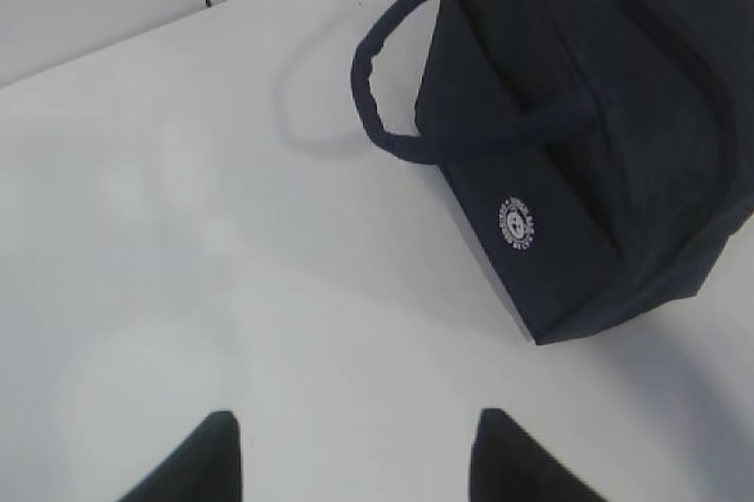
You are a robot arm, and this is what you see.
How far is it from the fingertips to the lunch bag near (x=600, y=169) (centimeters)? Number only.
24.8
